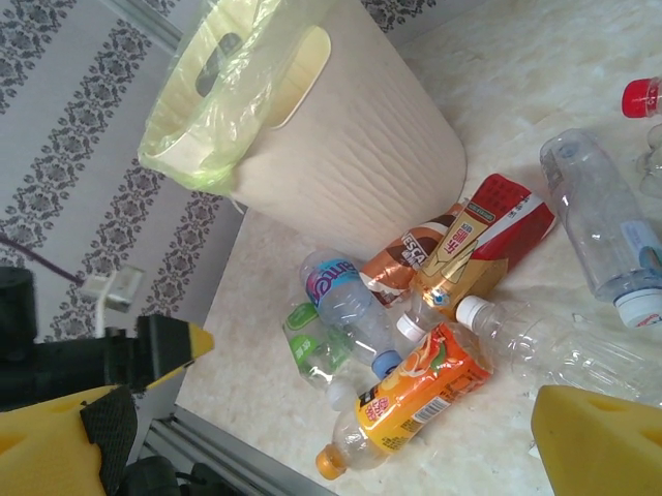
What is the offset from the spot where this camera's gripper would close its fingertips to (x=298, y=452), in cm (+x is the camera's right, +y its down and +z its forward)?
(-4.1, 21.3, 40.9)

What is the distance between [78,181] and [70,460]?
0.793 m

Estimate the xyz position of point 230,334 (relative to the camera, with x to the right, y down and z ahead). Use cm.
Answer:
(-18.1, 14.7, 72.7)

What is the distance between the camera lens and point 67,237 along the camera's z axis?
715 millimetres

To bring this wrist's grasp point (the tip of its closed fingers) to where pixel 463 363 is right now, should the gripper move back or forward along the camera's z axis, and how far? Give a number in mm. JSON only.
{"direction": "forward", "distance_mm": 249}

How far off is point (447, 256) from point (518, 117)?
217 millimetres

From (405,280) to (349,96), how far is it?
0.199 metres

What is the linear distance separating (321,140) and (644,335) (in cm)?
30.1

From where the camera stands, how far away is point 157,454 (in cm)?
73.1

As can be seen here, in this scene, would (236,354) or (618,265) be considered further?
(236,354)

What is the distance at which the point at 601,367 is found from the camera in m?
0.310

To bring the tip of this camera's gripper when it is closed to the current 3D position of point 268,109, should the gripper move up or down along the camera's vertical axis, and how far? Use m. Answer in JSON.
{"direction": "up", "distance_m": 0.147}

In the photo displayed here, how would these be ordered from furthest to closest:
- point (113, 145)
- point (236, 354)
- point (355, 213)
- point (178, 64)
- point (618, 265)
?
point (113, 145), point (236, 354), point (178, 64), point (355, 213), point (618, 265)

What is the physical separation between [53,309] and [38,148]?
27.9cm

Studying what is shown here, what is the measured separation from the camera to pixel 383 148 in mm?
400

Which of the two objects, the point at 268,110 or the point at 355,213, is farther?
the point at 355,213

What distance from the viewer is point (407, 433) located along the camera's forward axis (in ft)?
1.219

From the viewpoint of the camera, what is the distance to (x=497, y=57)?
1.779 feet

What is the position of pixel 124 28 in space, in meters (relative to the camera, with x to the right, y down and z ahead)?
(-0.407, -0.442, 0.793)

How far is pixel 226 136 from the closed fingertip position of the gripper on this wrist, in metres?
0.269

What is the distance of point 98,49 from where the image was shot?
0.760 m

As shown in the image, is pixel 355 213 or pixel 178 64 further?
pixel 178 64

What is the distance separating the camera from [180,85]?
0.502 meters

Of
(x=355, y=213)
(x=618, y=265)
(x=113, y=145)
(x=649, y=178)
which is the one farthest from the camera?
(x=113, y=145)

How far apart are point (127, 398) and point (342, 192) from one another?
1.096ft

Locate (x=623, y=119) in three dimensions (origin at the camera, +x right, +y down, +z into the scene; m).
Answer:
(0.282, -0.128, 0.388)

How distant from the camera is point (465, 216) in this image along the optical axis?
0.391 metres
